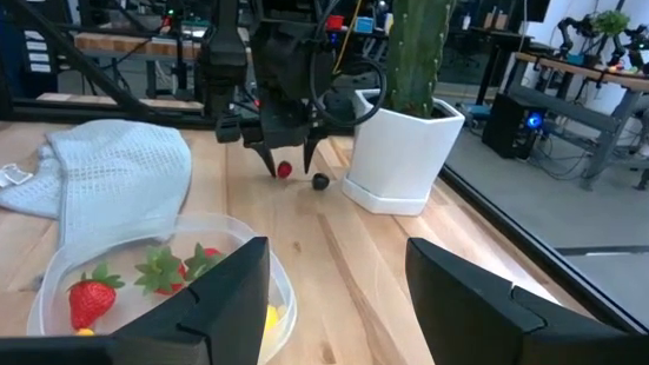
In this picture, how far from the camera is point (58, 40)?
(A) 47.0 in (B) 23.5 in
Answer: B
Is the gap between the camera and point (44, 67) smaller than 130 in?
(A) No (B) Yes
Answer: B
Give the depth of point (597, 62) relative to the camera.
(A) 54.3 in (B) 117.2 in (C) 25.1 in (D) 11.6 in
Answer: B
